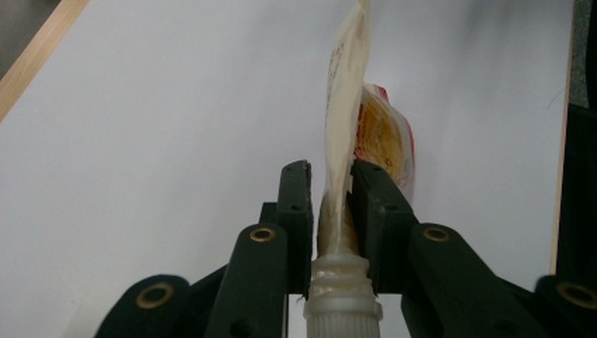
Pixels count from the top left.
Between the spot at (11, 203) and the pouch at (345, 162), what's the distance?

Around 33.2 cm, point to point.

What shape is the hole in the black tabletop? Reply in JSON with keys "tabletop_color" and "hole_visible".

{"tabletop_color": "white", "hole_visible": false}

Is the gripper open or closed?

The gripper is mostly closed, with a packet between its fingers.

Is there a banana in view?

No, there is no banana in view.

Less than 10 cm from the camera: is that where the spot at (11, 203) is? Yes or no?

No

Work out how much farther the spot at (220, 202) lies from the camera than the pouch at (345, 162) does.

13.6 cm farther.

